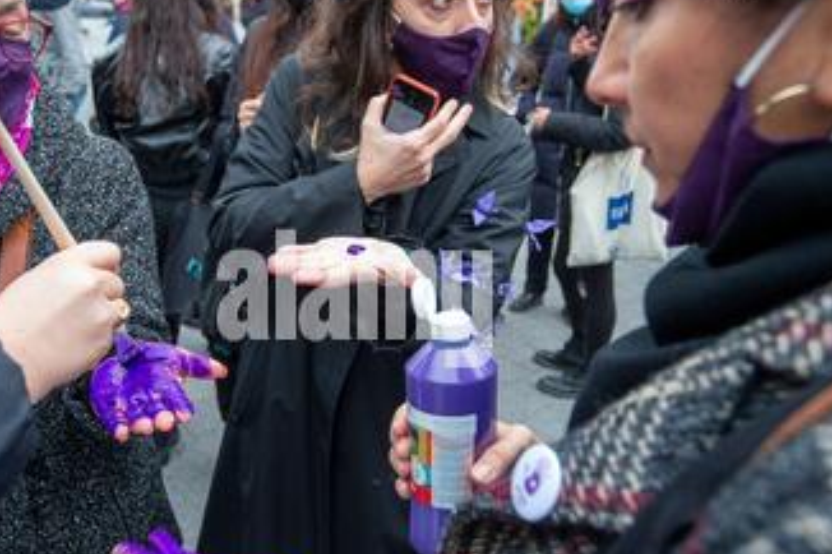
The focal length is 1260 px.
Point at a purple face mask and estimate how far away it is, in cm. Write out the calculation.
Pixel: (741, 151)
Endpoints: (667, 241), (807, 3)
Apparent size = √((807 − 667)² + (241 − 3)²) = 276 px
True size ≈ 15.2 cm
Distance from the camera = focal length × true size / apparent size = 1260 × 15.2 / 276 = 69.4 cm
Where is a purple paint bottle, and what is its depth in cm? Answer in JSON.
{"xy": [447, 422], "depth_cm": 87.3}
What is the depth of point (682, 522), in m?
0.615
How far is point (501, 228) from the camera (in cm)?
130.6
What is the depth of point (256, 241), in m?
1.290
